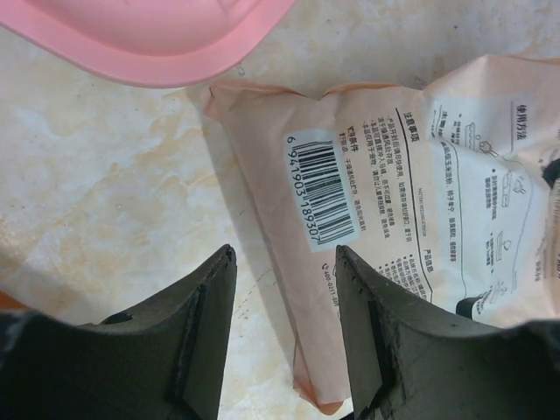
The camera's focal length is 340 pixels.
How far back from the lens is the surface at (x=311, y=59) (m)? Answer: Around 0.256 m.
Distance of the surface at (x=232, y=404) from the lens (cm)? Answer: The surface at (x=232, y=404) sits about 27.3 cm away.
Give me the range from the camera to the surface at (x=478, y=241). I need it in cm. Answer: The depth is 21.4 cm.
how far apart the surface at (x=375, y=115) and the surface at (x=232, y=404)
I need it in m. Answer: Somewhere around 0.243 m.
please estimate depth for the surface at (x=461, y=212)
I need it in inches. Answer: Approximately 8.0 in.
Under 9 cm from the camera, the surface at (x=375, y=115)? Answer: no
